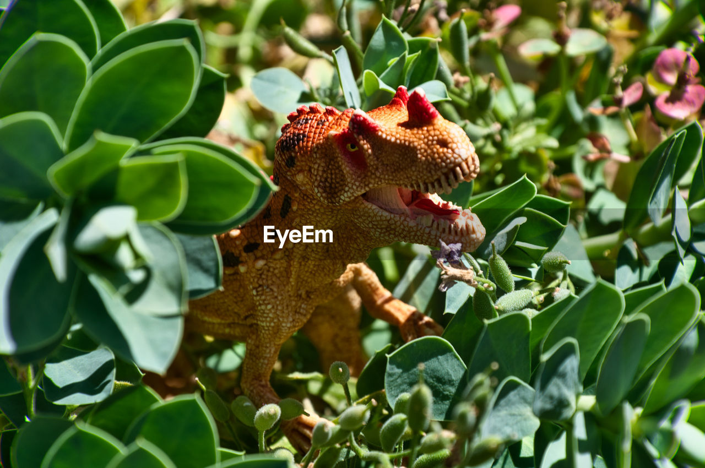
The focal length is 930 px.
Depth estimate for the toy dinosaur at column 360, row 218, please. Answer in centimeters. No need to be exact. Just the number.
22

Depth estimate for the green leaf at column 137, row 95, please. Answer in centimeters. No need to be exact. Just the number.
18

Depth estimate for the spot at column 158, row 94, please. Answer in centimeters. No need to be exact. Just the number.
18

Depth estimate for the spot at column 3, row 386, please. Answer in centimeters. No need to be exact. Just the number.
19

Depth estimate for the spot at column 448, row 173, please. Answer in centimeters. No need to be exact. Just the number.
20

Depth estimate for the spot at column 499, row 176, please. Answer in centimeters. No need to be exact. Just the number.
28

